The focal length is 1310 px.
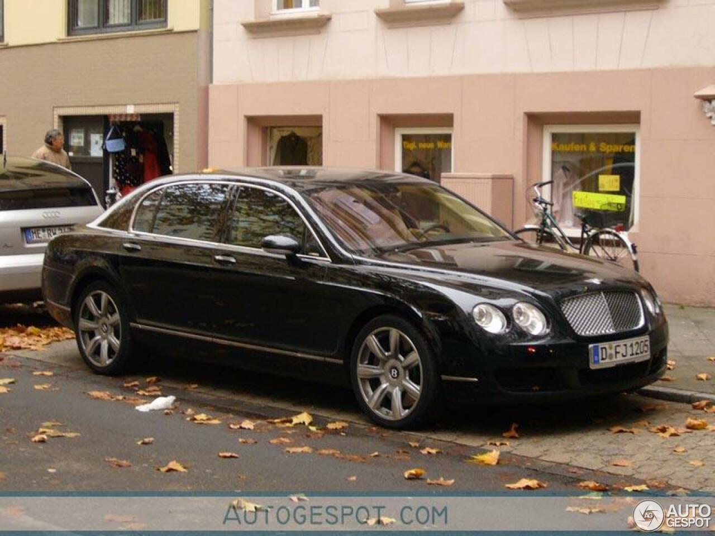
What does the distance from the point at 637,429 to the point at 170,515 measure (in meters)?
3.28

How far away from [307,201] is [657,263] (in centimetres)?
658

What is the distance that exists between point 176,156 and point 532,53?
634 centimetres

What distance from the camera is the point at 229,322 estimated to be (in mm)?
9102

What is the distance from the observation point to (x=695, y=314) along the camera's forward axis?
13539 mm

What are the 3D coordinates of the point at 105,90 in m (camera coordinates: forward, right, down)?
(20.45, -3.93, -2.77)

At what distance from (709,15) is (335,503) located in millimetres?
9166

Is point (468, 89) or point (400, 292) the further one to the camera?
point (468, 89)

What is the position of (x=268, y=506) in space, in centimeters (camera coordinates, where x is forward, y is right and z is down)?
(633, -43, 115)

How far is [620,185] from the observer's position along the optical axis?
49.4 ft

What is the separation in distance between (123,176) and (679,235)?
388 inches

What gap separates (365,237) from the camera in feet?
28.6

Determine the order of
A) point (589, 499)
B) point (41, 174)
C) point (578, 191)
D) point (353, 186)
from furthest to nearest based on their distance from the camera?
point (578, 191) → point (41, 174) → point (353, 186) → point (589, 499)

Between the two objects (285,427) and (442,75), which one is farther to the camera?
(442,75)

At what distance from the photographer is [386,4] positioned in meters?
16.7

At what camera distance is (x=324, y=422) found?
845cm

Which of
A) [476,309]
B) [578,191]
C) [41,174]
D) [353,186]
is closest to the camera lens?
[476,309]

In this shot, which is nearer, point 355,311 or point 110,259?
point 355,311

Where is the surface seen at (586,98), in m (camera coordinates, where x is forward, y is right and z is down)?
(14.80, 2.59, -1.91)

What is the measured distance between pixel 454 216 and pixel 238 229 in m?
1.56

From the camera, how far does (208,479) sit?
22.6 feet

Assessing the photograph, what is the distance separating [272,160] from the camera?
1884cm

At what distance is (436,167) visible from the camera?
1680 cm
